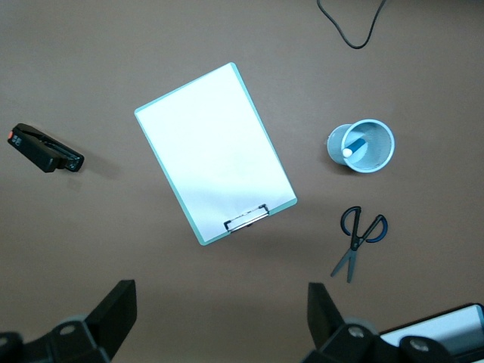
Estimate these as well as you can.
If the hand sits mid-frame, which side of it, right or left, has less room to spare because of the marker located at (349,150)?
Right
Were the photo reflected across its horizontal midline, where would the scissors located at (357,241) end up, left or right?
Right
To slide the marker located at (349,150) toward the centre of the photo, which side of it should you push on, right or left?
Right
